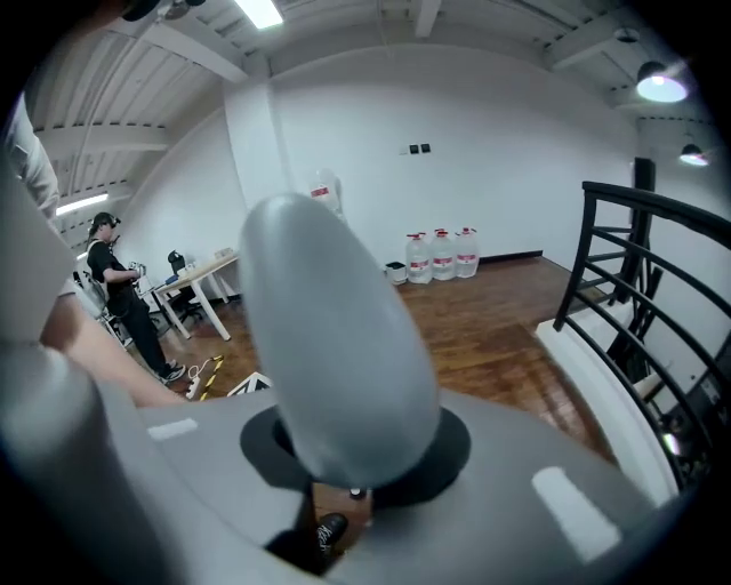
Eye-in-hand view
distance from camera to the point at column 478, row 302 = 135cm
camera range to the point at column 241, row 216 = 184cm
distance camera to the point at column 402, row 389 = 7cm
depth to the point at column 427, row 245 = 174cm
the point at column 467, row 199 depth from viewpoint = 160cm
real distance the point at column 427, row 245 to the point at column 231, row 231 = 249cm
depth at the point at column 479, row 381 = 78cm
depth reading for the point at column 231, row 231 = 194cm
